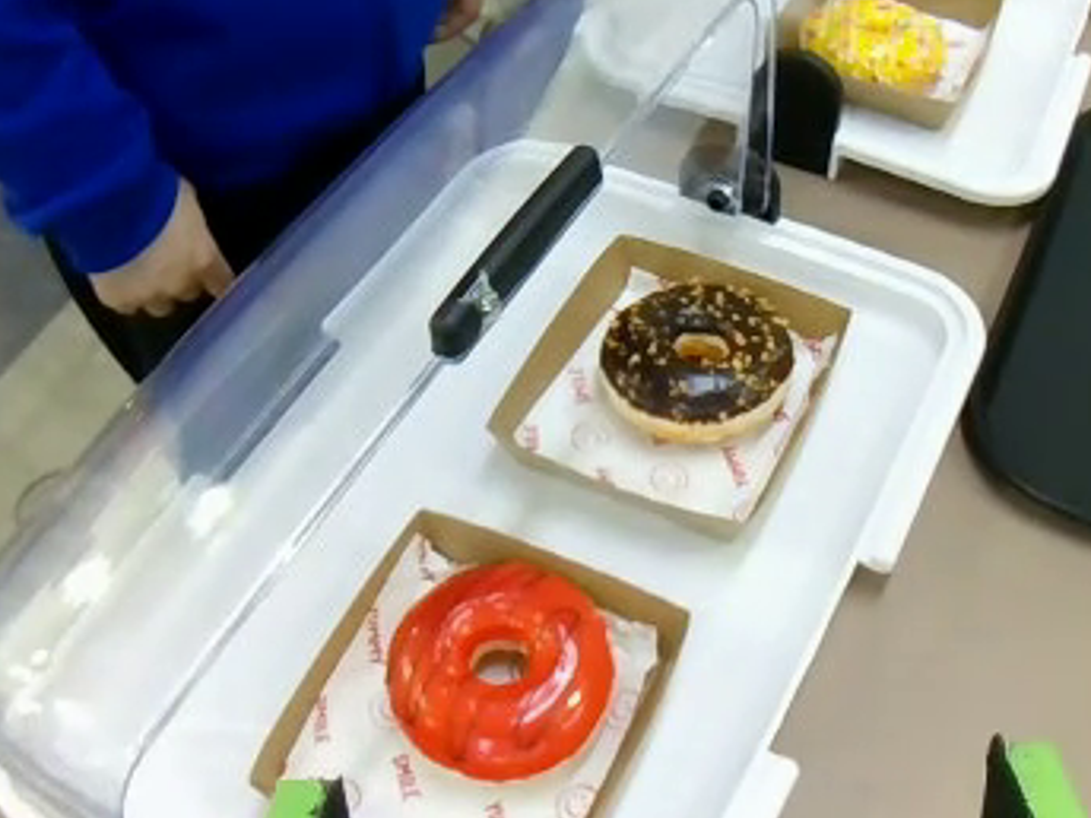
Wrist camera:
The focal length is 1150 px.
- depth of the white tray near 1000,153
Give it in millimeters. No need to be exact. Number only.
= 666
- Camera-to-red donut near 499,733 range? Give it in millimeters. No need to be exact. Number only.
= 430
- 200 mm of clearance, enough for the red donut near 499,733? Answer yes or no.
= Yes
